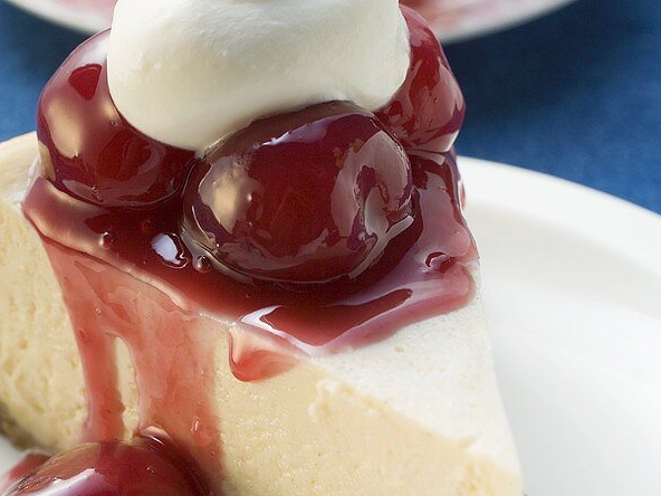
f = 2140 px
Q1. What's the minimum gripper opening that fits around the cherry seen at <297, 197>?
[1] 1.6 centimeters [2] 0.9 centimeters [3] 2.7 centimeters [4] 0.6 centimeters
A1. [3]

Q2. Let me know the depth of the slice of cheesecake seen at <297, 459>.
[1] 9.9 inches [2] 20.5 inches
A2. [1]

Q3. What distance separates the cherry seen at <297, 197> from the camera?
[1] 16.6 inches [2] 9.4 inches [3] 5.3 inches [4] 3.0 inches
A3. [2]

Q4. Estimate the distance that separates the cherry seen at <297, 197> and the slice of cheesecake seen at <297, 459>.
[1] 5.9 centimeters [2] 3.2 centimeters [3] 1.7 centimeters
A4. [2]

